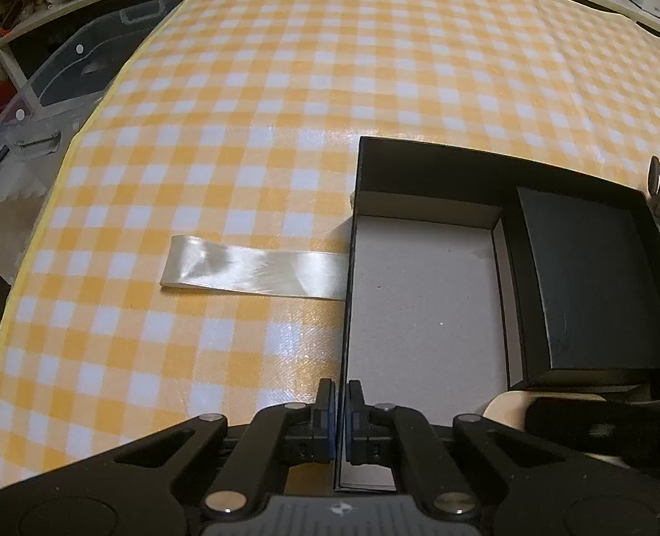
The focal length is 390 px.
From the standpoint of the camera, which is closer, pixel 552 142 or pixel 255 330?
pixel 255 330

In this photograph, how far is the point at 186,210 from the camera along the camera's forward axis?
0.847 ft

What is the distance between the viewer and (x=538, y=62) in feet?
1.17

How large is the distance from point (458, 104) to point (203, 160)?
0.737 feet

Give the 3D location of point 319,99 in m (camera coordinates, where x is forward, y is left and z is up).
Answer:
(0.311, 0.010, 0.145)

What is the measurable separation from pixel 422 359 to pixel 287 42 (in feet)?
1.11

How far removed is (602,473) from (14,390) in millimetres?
310

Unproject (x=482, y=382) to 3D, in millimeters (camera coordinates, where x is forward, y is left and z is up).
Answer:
(201, -87, -64)

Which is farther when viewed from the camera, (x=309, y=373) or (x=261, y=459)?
(x=309, y=373)

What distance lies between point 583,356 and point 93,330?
0.28 m

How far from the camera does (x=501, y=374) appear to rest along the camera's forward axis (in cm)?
20.3

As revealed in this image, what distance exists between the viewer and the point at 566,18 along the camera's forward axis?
1.377ft

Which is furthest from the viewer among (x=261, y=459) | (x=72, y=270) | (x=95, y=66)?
(x=95, y=66)

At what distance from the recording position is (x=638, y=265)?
184mm

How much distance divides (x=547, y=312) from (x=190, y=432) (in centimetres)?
16.7

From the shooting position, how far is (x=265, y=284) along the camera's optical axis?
0.758 feet

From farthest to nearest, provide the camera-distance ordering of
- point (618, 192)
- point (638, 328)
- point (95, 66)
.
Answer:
point (95, 66), point (618, 192), point (638, 328)

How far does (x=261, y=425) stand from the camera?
0.301 feet

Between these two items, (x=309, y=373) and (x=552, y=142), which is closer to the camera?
(x=309, y=373)

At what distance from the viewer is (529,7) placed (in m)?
0.41

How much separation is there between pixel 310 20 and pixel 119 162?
26.5 centimetres

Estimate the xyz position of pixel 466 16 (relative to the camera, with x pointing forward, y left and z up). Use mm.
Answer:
(394, -169, 323)

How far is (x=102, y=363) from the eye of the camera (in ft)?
0.67
